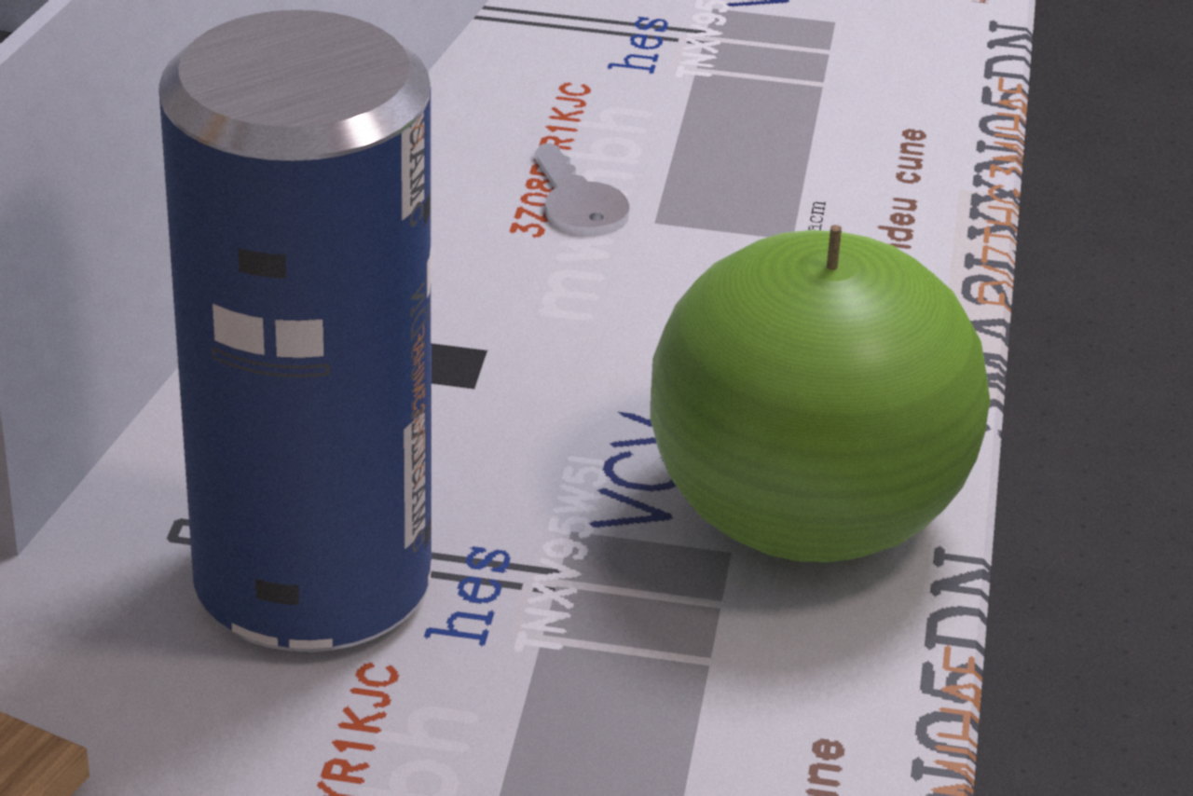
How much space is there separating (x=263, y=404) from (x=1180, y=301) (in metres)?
1.318

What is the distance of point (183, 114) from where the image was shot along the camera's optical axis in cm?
52.8

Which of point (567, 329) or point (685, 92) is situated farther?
point (685, 92)

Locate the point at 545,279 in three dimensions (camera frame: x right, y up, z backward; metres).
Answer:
(-0.013, 0.031, -0.720)

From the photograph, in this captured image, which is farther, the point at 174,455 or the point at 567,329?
the point at 567,329

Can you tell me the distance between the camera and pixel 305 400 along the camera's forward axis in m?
0.555

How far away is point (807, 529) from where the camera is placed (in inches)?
23.64

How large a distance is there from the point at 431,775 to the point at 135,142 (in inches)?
6.47

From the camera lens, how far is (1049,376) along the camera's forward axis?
1724 mm

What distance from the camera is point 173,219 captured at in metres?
0.546

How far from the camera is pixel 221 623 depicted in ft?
1.971

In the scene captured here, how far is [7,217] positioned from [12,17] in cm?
20.7

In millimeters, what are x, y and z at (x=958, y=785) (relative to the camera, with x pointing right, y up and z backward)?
(76, -81, -577)

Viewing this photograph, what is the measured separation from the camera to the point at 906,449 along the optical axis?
1.942 feet

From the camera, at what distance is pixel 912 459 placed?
59.4 cm

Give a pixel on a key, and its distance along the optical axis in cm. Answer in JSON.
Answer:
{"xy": [580, 198], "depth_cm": 74.5}

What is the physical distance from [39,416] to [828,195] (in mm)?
241
